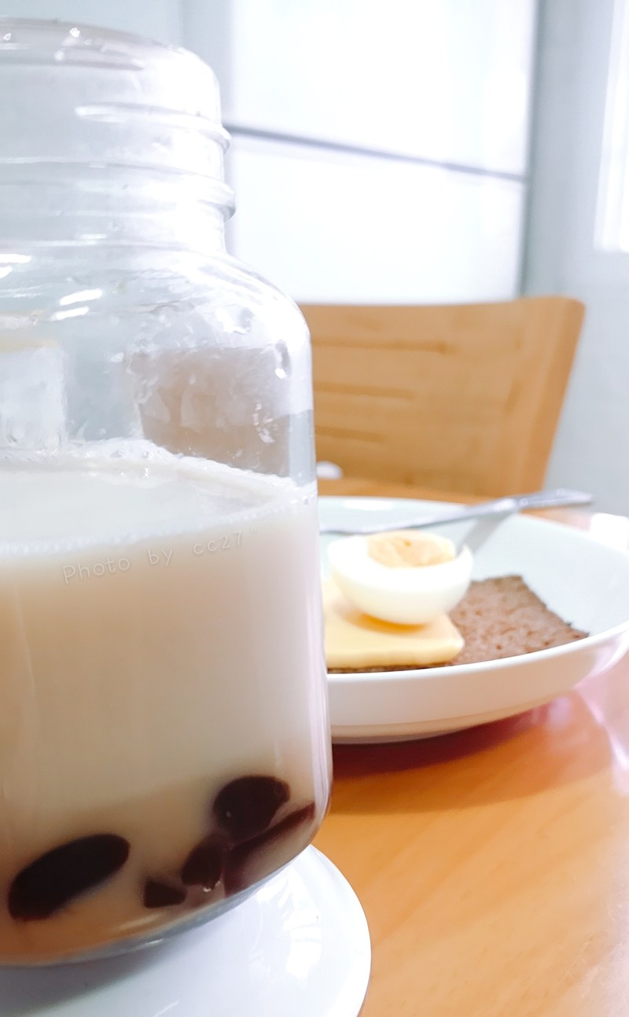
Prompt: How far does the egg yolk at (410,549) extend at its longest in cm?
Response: 3

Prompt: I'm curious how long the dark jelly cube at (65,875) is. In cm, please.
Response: 3

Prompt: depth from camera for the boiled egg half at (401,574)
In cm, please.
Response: 39

